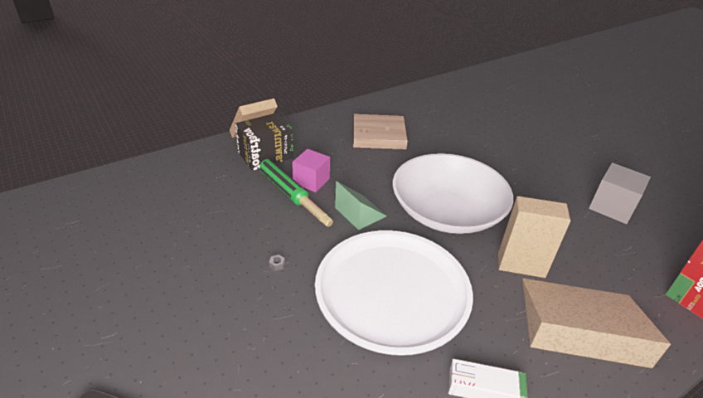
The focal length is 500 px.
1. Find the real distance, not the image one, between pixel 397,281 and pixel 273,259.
0.118m
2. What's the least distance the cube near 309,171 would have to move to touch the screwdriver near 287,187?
0.004m
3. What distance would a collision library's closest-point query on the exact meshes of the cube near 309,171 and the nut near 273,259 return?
0.108m
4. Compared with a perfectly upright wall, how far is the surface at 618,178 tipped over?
90 deg
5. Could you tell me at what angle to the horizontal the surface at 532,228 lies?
90 deg
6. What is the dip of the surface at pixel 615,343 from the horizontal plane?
90 deg
